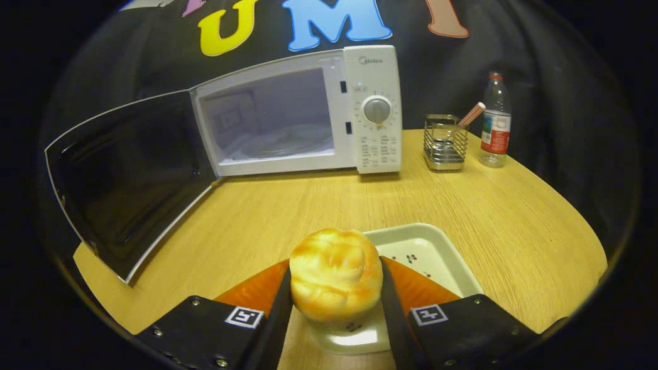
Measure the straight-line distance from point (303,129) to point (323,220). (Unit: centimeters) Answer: I'd say 18.0cm.
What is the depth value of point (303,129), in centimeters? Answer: The camera is 33.9cm from point (303,129).
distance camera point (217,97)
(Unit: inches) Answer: I'd estimate 12.5in.
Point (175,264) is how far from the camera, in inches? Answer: That's 8.8in.
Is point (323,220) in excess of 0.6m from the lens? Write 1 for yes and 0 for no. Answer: 0
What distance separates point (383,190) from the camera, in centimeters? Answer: About 30.8cm.
